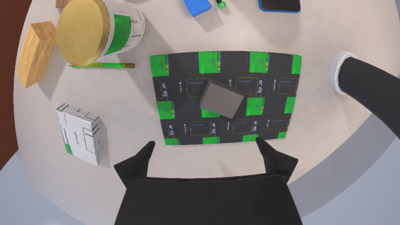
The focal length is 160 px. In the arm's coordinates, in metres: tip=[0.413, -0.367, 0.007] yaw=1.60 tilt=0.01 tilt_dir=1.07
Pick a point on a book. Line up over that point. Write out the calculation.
Book: at (233, 70)
Going straight down, the gripper lands at: (203, 104)
Offset right in the image ≈ 0.046 m
Offset up in the image ≈ 0.043 m
Image right, in the arm's axes = (cos(yaw), sin(yaw)) = (cos(1.60), sin(1.60)) = (-0.029, 1.000)
Image up, in the arm's axes = (-sin(yaw), cos(yaw)) = (-1.000, -0.029)
Move = offset right × image right + offset up × image up = 0.046 × (-0.029, 1.000) + 0.043 × (-1.000, -0.029) = (-0.044, 0.045) m
Goal = tip + move = (0.413, -0.367) + (-0.044, 0.045) = (0.369, -0.322) m
Distance to move = √((-0.044)² + 0.045²) = 0.063 m
Already lined up (within 0.02 m)? 0.063 ≥ 0.02, so no
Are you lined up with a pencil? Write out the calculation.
Pencil: at (108, 65)
Going straight down, the gripper lands at: (203, 104)
Offset right in the image ≈ -0.151 m
Offset up in the image ≈ 0.066 m
Image right, in the arm's axes = (cos(yaw), sin(yaw)) = (cos(1.60), sin(1.60)) = (-0.029, 1.000)
Image up, in the arm's axes = (-sin(yaw), cos(yaw)) = (-1.000, -0.029)
Move = offset right × image right + offset up × image up = -0.151 × (-0.029, 1.000) + 0.066 × (-1.000, -0.029) = (-0.062, -0.153) m
Goal = tip + move = (0.413, -0.367) + (-0.062, -0.153) = (0.351, -0.520) m
Distance to move = √((-0.062)² + (-0.153)²) = 0.165 m
Lined up (within 0.02 m)? 0.165 ≥ 0.02, so no
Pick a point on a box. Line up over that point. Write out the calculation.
Box: at (80, 133)
Going straight down, the gripper lands at: (203, 104)
Offset right in the image ≈ -0.256 m
Offset up in the image ≈ -0.055 m
Image right, in the arm's axes = (cos(yaw), sin(yaw)) = (cos(1.60), sin(1.60)) = (-0.029, 1.000)
Image up, in the arm's axes = (-sin(yaw), cos(yaw)) = (-1.000, -0.029)
Move = offset right × image right + offset up × image up = -0.256 × (-0.029, 1.000) + (-0.055) × (-1.000, -0.029) = (0.062, -0.254) m
Goal = tip + move = (0.413, -0.367) + (0.062, -0.254) = (0.475, -0.621) m
Distance to move = √(0.062² + (-0.254)²) = 0.261 m
Already lined up (within 0.02 m)? 0.261 ≥ 0.02, so no
